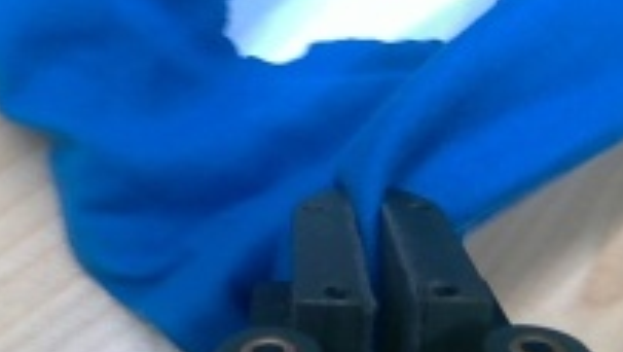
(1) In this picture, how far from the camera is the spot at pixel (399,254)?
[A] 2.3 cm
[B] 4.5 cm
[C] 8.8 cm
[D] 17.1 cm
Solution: [C]
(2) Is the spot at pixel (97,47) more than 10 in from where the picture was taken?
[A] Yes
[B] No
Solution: [B]
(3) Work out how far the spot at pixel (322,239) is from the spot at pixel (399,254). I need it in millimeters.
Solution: 12 mm
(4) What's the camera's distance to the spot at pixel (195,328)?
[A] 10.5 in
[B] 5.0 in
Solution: [B]
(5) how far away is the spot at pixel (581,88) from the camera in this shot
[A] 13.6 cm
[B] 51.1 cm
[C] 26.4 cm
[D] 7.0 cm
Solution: [A]
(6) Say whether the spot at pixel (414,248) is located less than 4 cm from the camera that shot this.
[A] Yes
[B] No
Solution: [B]
